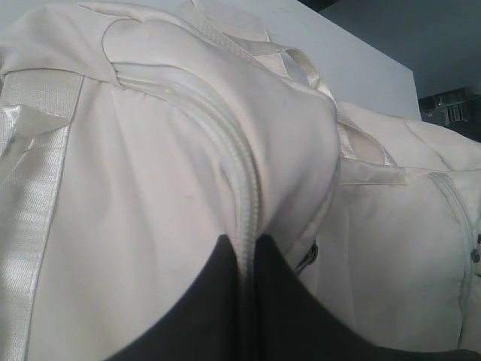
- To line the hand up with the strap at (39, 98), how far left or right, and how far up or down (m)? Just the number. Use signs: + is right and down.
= -0.130, -0.027
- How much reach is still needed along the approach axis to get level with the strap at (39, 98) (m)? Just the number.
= 0.138
